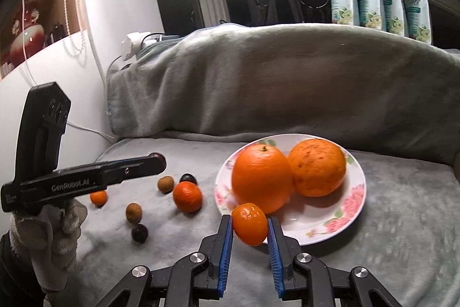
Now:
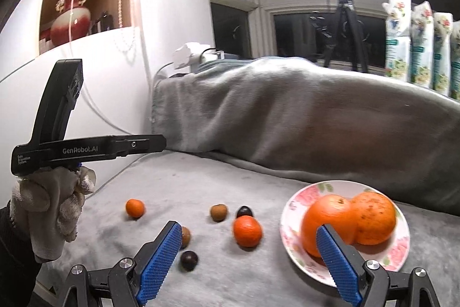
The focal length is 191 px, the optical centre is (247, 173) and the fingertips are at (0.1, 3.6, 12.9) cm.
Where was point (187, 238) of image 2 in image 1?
[138, 213]
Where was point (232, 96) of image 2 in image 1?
[169, 73]
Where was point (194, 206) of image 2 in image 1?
[147, 184]
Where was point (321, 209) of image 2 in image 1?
[243, 160]
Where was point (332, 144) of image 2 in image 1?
[270, 99]
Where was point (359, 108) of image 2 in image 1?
[290, 57]
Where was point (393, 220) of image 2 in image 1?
[339, 166]
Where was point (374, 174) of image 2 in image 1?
[324, 124]
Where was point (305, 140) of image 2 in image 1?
[242, 100]
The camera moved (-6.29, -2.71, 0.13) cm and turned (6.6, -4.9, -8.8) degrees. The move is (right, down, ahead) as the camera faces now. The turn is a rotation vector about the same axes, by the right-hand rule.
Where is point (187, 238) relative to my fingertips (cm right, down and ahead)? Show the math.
In image 1: (138, 213)
Lens distortion: too large to triangulate
Estimated depth ≈ 23.7 cm
Right of the camera ≈ -8.2 cm
Down from the camera ≈ 8.7 cm
From the fingertips = (right, down, depth) - fingertips = (-8.2, 8.7, 23.7) - (0.1, 3.6, 12.9) = (-8.3, 5.1, 10.8) cm
If I closed now, would that point be between the fingertips? no
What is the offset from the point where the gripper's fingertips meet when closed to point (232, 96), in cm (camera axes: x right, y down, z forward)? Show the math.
In image 1: (169, 73)
Lens distortion: too large to triangulate
Estimated depth ≈ 32.3 cm
Right of the camera ≈ -2.7 cm
Down from the camera ≈ -13.8 cm
From the fingertips = (right, down, depth) - fingertips = (-2.7, -13.8, 32.3) - (0.1, 3.6, 12.9) = (-2.8, -17.4, 19.4) cm
If I closed now, would that point be between the fingertips? no
